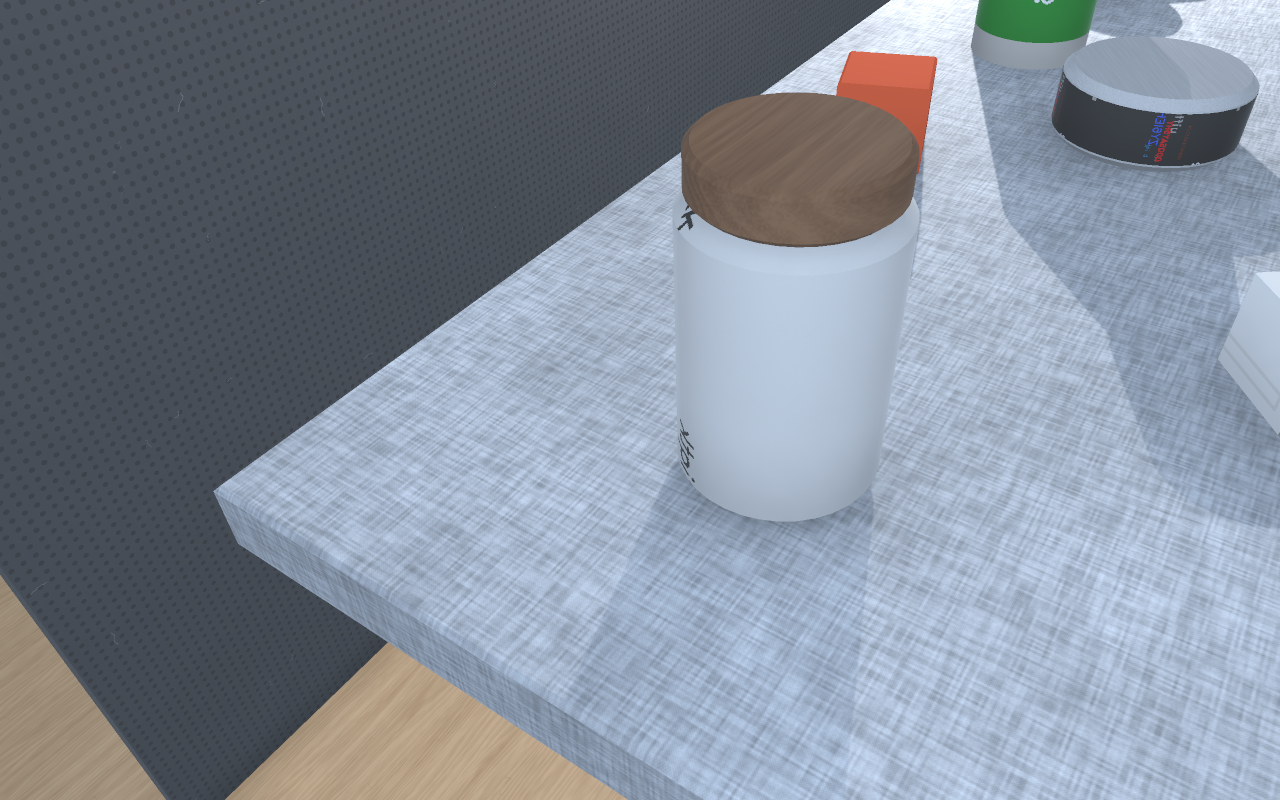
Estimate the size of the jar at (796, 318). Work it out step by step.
Real size ≈ 12.1 cm
Edge pixels: (796, 92), (796, 520)
Apparent size = 520 - 92 = 428 px
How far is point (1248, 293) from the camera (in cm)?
32.3
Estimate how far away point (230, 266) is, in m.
0.711
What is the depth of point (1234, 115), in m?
0.431
